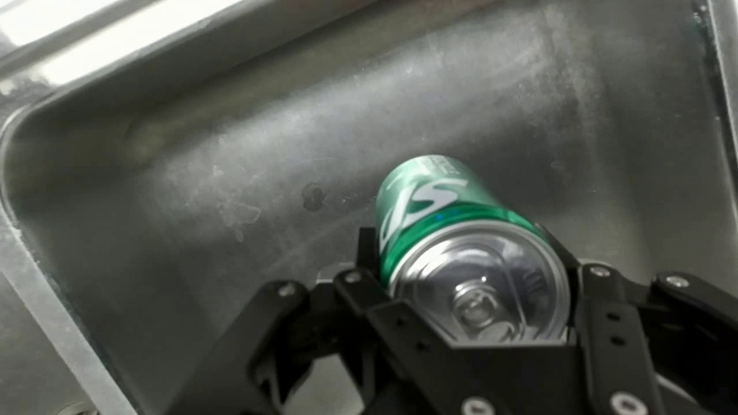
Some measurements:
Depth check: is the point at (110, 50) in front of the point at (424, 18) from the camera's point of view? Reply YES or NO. YES.
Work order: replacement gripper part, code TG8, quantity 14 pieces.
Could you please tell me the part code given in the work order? The part code in the work order is TG8.
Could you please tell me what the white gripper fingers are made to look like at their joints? The fingers are black, with silver screws.
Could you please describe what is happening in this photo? A black gripper is positioned around a green drink can with a silver top. Behind it is a metal basin with a dull, marked surface, and bright light reflects near the upper left corner.
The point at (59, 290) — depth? ~24.1cm.
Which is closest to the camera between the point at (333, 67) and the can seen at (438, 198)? The can seen at (438, 198).
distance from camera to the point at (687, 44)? ~20.3cm.
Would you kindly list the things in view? A drink can, a gripper and a metal basin.
